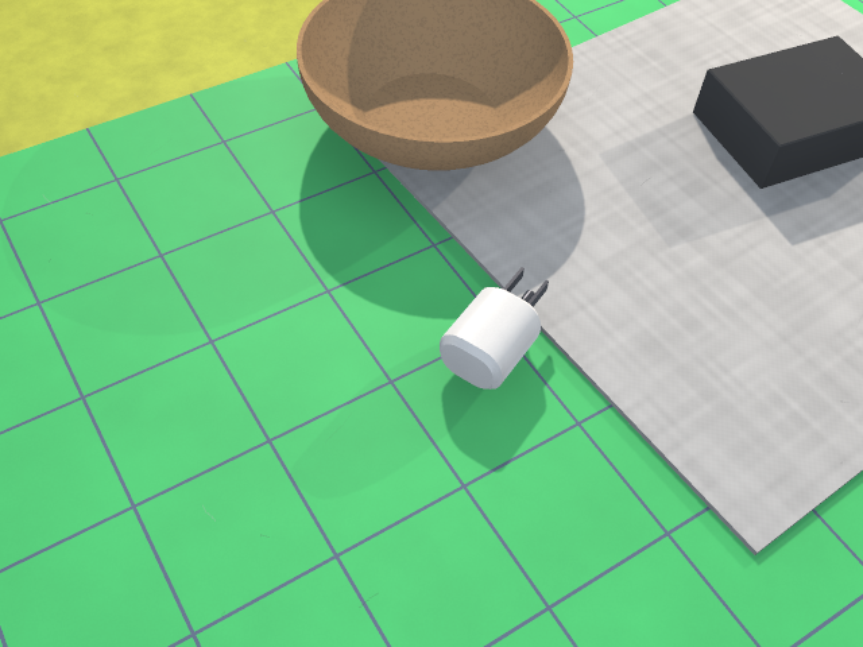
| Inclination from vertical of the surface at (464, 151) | 9 deg |
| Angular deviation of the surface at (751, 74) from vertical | 90 deg |
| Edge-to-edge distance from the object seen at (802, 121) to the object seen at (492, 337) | 146 mm |
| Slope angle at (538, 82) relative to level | 49 deg |
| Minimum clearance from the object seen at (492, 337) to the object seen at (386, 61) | 61 mm |
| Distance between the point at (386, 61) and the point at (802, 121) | 224 mm |
